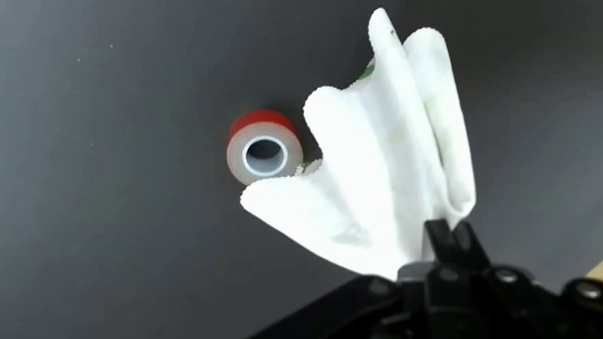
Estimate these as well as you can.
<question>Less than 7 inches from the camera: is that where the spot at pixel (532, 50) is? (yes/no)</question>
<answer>No.</answer>
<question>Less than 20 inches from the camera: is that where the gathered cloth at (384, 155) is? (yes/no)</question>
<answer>Yes.</answer>
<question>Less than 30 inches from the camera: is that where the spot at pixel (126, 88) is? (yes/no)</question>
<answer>Yes.</answer>
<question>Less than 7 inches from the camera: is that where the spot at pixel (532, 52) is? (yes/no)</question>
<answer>No.</answer>
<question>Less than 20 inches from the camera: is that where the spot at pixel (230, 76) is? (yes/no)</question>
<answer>Yes.</answer>
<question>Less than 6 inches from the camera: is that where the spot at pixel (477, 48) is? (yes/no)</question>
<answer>No.</answer>
